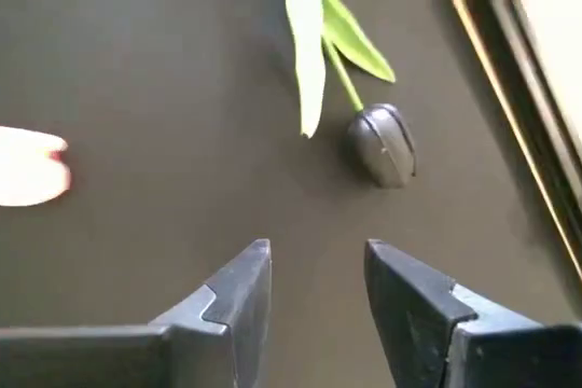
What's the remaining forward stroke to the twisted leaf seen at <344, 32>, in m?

0.115 meters

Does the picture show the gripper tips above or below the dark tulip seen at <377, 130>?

below

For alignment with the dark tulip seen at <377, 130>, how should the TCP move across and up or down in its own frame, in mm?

right: 34 millimeters, then up: 23 millimeters

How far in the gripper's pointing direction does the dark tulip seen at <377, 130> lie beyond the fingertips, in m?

0.084 meters

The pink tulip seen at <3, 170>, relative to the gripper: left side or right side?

left

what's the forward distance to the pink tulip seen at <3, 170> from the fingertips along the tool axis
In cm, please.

5.2 centimeters

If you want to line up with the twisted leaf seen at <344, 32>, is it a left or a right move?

right

